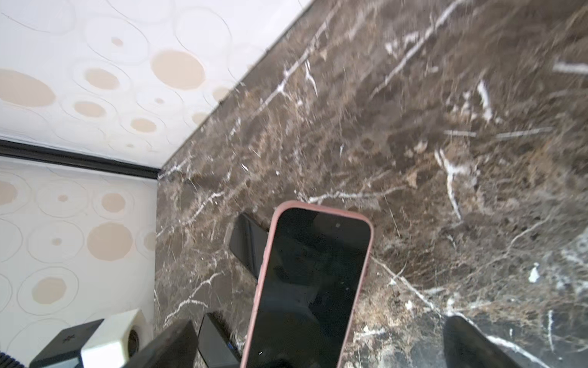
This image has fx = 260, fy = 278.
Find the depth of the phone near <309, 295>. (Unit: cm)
Roughly 18.0cm

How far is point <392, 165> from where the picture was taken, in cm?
Roughly 29.4cm

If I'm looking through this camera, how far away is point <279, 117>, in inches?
Roughly 18.5in

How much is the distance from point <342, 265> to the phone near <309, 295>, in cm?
Roughly 3.0cm

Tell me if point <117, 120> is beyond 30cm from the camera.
Yes

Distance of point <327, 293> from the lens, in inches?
Roughly 7.2in

